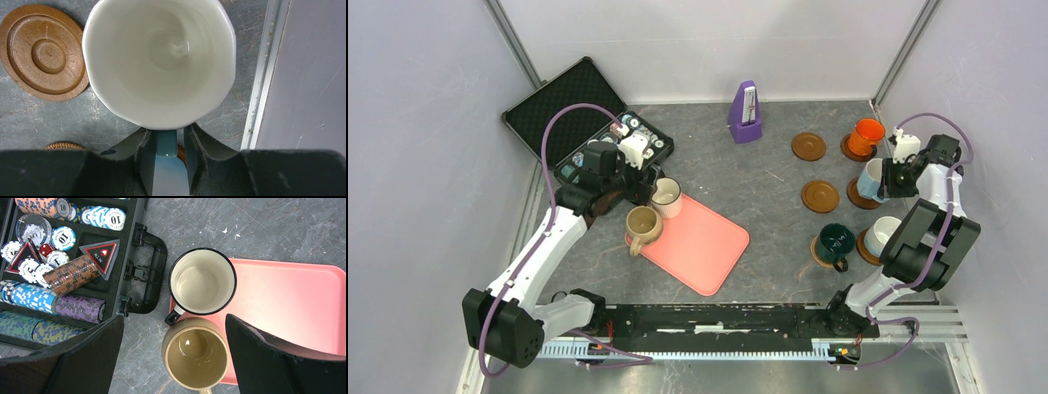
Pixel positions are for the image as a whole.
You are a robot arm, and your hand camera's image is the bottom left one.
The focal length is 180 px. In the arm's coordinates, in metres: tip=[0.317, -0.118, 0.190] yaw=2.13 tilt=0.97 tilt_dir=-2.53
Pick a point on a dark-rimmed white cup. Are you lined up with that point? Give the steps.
Dark-rimmed white cup: pixel (202, 281)
Going straight down, the gripper lands at: (179, 315)
Error right in the image ≈ 0.039 m
Error up in the image ≈ 0.058 m
Image right, in the arm's axes = (cos(yaw), sin(yaw)) = (cos(2.13), sin(2.13)) = (-0.531, 0.848)
Image up, in the arm's axes = (-sin(yaw), cos(yaw)) = (-0.848, -0.531)
Move = error right · image right + error up · image up = 0.039 · (-0.531, 0.848) + 0.058 · (-0.848, -0.531) = (-0.070, 0.002) m
Target = tip + move = (0.317, -0.118) + (-0.070, 0.002) = (0.247, -0.116) m
Length of the move = √((-0.070)² + 0.002²) = 0.070 m
Lined up (within 0.02 m)? 0.070 ≥ 0.02, so no
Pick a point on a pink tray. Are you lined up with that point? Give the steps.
Pink tray: pixel (285, 300)
Going straight down, the gripper lands at: (179, 315)
Error right in the image ≈ 0.187 m
Error up in the image ≈ 0.024 m
Image right, in the arm's axes = (cos(yaw), sin(yaw)) = (cos(2.13), sin(2.13)) = (-0.531, 0.848)
Image up, in the arm's axes = (-sin(yaw), cos(yaw)) = (-0.848, -0.531)
Move = error right · image right + error up · image up = 0.187 · (-0.531, 0.848) + 0.024 · (-0.848, -0.531) = (-0.120, 0.146) m
Target = tip + move = (0.317, -0.118) + (-0.120, 0.146) = (0.197, 0.028) m
Length of the move = √((-0.120)² + 0.146²) = 0.189 m
Lined up (within 0.02 m)? 0.189 ≥ 0.02, so no
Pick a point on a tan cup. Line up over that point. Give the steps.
Tan cup: pixel (196, 358)
Going straight down, the gripper lands at: (179, 315)
Error right in the image ≈ 0.024 m
Error up in the image ≈ -0.074 m
Image right, in the arm's axes = (cos(yaw), sin(yaw)) = (cos(2.13), sin(2.13)) = (-0.531, 0.848)
Image up, in the arm's axes = (-sin(yaw), cos(yaw)) = (-0.848, -0.531)
Move = error right · image right + error up · image up = 0.024 · (-0.531, 0.848) + (-0.074) · (-0.848, -0.531) = (0.050, 0.060) m
Target = tip + move = (0.317, -0.118) + (0.050, 0.060) = (0.367, -0.058) m
Length of the move = √(0.050² + 0.060²) = 0.078 m
Lined up already (within 0.02 m)? 0.078 ≥ 0.02, so no
